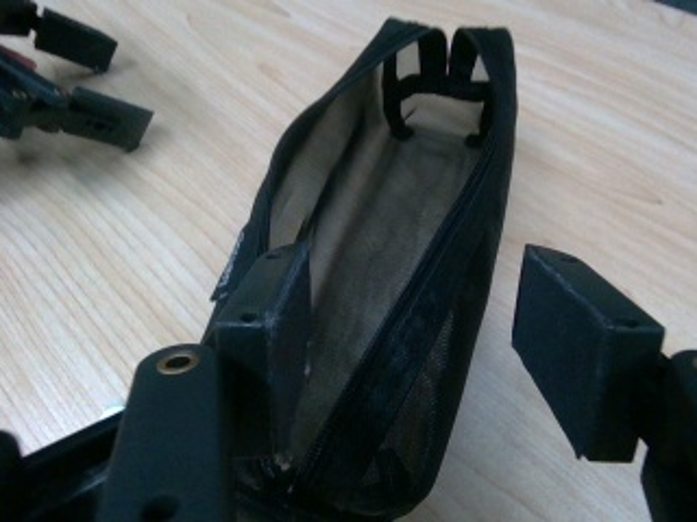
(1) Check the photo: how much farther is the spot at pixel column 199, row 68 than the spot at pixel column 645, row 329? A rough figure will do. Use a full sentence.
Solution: The spot at pixel column 199, row 68 sits deeper in the scene than the spot at pixel column 645, row 329, by 10 inches.
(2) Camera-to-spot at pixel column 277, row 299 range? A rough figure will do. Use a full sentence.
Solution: The z-distance from the camera to the spot at pixel column 277, row 299 is 3 inches.
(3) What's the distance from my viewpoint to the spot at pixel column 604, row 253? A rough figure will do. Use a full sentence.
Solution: Looking through the camera, the spot at pixel column 604, row 253 is about 8 inches away.
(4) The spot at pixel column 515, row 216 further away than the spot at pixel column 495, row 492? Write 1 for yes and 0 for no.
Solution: 1
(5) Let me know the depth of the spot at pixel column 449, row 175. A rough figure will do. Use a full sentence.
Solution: From where the picture was taken, the spot at pixel column 449, row 175 is about 9 inches away.
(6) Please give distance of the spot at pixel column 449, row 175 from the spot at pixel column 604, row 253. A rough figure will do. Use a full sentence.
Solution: The 3D distance between the spot at pixel column 449, row 175 and the spot at pixel column 604, row 253 comes to 3 inches.
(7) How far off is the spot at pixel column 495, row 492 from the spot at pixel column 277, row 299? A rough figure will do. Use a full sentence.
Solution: The direct distance between the spot at pixel column 277, row 299 and the spot at pixel column 495, row 492 works out to 5 inches.
